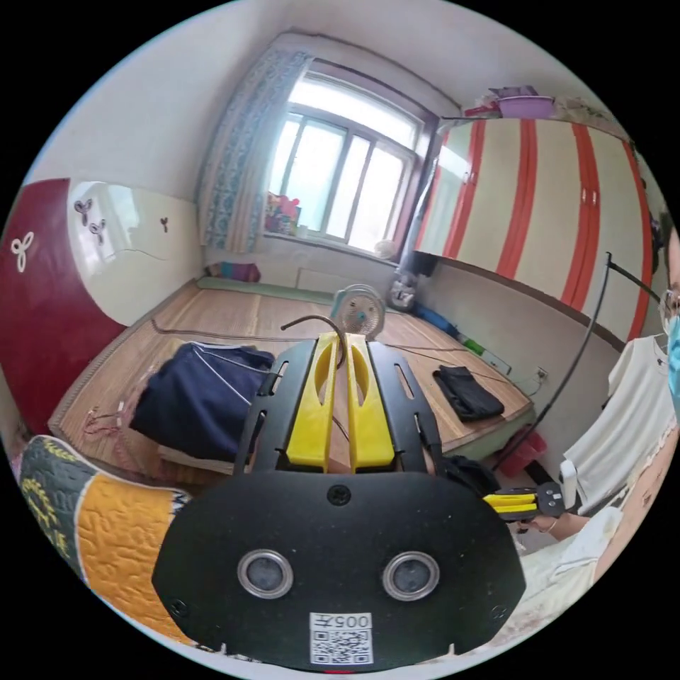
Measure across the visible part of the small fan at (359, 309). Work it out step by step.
Real span ≈ 32.5 cm
Edge pixels: (334, 301), (384, 318)
Span in the image = sqrt((384 - 334)^2 + (318 - 301)^2) = 53 px
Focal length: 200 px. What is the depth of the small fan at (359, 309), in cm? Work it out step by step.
Distance = focal length * real span / span in the image = 200 * 32.5 / 53 = 122.6 cm
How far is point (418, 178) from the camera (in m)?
1.92
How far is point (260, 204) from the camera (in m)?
1.51
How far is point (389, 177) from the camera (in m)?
2.09
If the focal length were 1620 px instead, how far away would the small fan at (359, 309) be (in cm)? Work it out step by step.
Distance = focal length * real span / span in the image = 1620 * 32.5 / 53 = 993.4 cm
